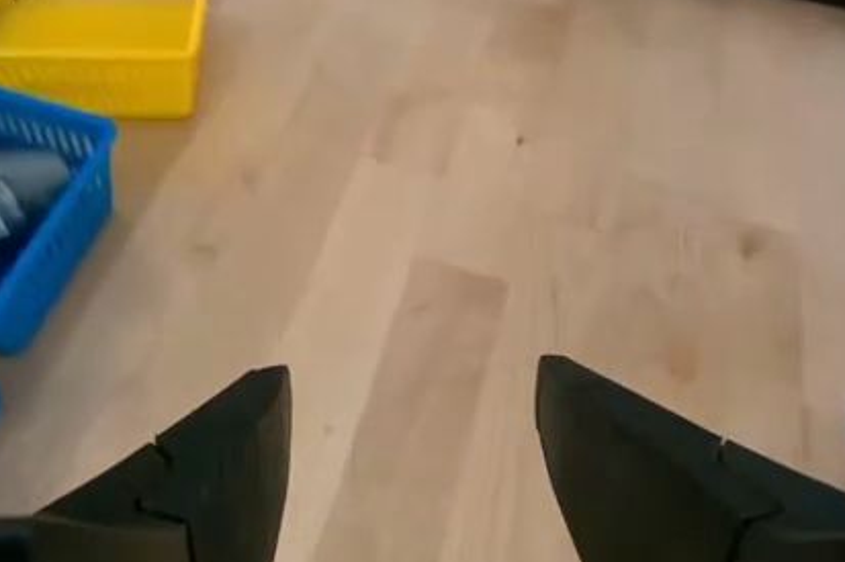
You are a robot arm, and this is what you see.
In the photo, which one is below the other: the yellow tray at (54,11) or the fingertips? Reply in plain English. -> In the photo, the fingertips are below the yellow tray at (54,11).
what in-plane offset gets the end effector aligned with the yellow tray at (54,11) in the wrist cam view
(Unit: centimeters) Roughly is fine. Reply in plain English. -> Translate 20 cm left and 6 cm up.
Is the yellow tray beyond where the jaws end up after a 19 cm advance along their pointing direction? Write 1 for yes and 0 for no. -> 1
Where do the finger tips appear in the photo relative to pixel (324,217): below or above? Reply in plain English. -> The finger tips appear below pixel (324,217) in the photo.
